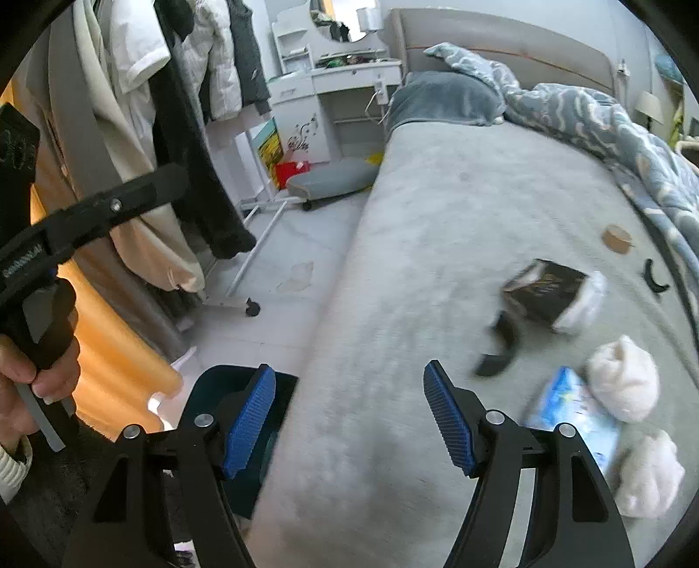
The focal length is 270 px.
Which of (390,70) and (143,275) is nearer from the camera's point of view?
(143,275)

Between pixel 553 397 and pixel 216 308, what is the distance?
99.3 centimetres

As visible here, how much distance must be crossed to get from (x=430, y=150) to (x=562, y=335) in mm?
454

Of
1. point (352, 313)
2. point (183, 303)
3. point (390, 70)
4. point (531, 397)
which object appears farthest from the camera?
point (390, 70)

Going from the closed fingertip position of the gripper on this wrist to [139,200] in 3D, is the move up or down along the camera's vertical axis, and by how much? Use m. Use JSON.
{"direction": "up", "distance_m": 0.078}

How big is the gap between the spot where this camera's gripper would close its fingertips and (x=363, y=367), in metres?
0.067

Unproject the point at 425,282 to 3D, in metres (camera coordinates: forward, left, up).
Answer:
(0.238, -0.070, 0.011)

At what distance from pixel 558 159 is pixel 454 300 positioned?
0.557 meters

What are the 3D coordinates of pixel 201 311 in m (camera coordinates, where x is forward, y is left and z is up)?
(0.899, 0.553, -0.066)

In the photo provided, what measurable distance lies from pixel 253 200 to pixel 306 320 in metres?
0.841

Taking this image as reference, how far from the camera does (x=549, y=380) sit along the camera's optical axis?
0.479 feet

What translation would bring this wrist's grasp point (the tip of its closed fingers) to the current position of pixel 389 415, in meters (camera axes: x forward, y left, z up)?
(0.032, -0.025, -0.042)

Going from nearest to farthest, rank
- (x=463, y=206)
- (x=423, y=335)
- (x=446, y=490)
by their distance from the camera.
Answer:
(x=446, y=490), (x=423, y=335), (x=463, y=206)

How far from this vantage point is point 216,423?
0.229 ft

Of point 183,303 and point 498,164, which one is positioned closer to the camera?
point 498,164

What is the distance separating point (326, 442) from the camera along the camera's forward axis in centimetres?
15.8

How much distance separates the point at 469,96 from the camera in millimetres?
654

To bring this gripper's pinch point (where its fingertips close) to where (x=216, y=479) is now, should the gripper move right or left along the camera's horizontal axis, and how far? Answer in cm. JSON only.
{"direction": "left", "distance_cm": 3.5}

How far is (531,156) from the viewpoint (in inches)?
17.06

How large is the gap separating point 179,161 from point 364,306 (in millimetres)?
493

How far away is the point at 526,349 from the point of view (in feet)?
0.551

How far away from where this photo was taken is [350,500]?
0.410 ft

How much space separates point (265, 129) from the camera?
1.277 m

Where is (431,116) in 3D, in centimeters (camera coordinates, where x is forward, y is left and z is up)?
(69.9, -26.5, 57.2)

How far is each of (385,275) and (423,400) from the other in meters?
0.131

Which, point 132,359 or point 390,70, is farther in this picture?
point 390,70

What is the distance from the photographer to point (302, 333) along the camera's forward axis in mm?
771
